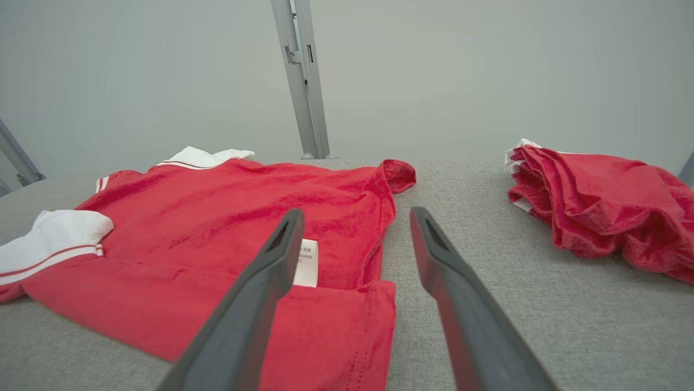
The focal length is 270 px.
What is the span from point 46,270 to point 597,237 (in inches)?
17.43

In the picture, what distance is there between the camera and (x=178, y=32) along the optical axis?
0.607 meters

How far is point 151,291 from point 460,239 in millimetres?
252

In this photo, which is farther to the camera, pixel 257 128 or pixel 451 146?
pixel 257 128

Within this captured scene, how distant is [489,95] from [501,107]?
1.66 inches

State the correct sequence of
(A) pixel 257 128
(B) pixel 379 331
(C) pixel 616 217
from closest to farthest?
(B) pixel 379 331 < (C) pixel 616 217 < (A) pixel 257 128

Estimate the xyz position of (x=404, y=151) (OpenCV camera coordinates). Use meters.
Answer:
(0.153, -0.110, 0.686)

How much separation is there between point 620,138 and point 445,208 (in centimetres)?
63.6

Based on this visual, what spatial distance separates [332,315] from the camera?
15.8 cm

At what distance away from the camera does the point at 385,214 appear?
9.48 inches

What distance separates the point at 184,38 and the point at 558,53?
32.21 inches

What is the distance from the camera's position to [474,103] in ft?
1.960

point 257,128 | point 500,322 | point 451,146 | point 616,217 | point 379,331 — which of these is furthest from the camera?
point 257,128

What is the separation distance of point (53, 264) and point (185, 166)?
0.702ft

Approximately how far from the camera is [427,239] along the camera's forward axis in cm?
8.9

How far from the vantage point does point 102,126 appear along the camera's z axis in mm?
774

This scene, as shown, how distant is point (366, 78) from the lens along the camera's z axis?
60.2cm

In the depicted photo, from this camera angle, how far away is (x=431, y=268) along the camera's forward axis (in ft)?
0.270

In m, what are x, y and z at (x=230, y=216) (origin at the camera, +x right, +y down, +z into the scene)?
(-0.115, 0.022, 0.268)

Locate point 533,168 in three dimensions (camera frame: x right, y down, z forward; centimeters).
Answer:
(16.8, -2.4, 23.4)

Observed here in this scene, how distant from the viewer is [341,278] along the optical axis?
20.1 centimetres

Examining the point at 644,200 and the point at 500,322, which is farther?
the point at 644,200

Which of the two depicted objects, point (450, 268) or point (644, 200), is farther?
point (644, 200)
